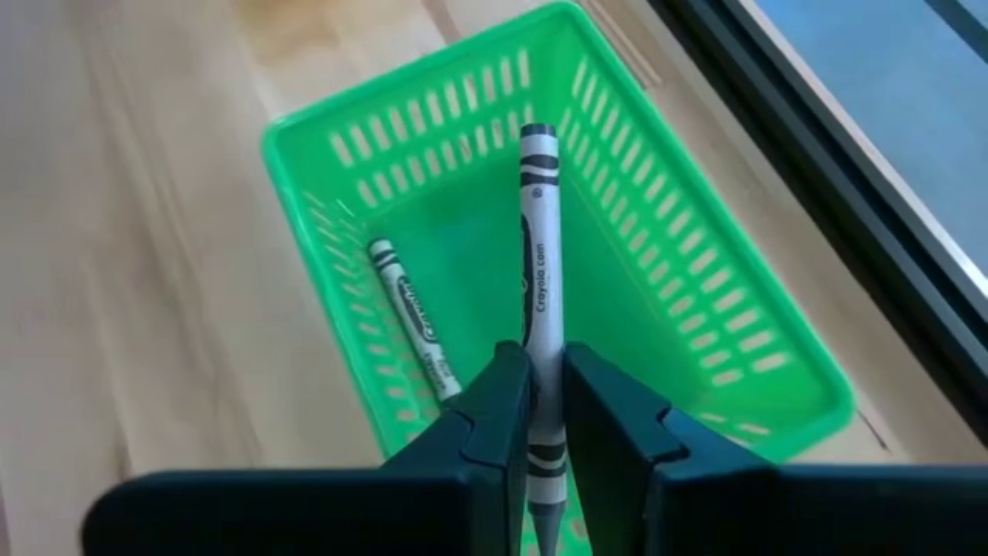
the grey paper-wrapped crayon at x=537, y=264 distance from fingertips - 2.2 cm
